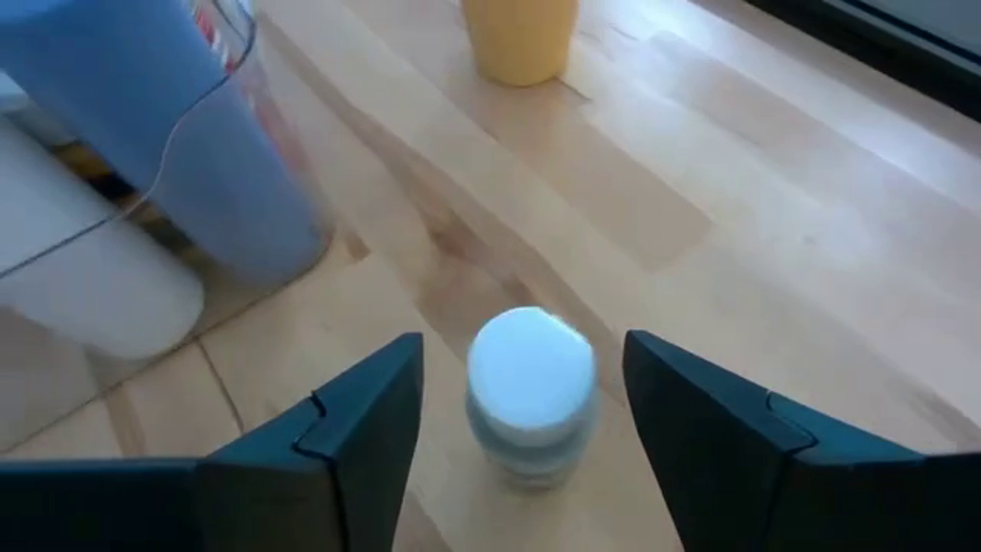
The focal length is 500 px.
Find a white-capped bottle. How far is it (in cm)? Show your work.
Pixel: (529, 391)
Opposite edges: (466, 393), (600, 393)
Size in pixels = 600 - 466 = 134 px
Actual size ~ 2.7 cm
Depth = focal length * actual size / size in pixels = 500 * 2.7 / 134 = 10.1 cm
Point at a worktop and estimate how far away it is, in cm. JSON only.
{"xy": [736, 184], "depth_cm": 23.8}
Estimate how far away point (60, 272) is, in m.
0.157
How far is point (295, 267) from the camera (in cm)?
22.6
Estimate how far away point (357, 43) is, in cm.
31.4
